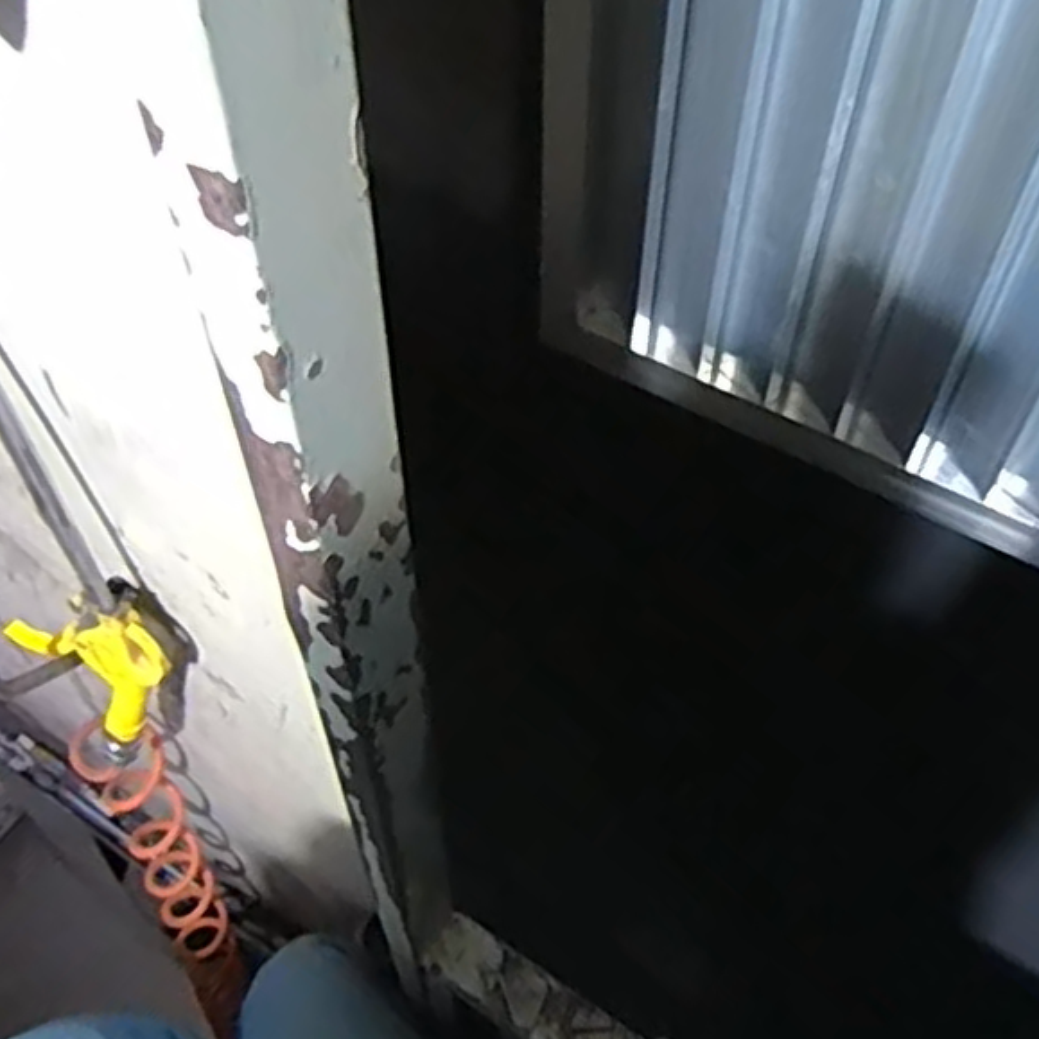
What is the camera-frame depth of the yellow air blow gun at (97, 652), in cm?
57.5
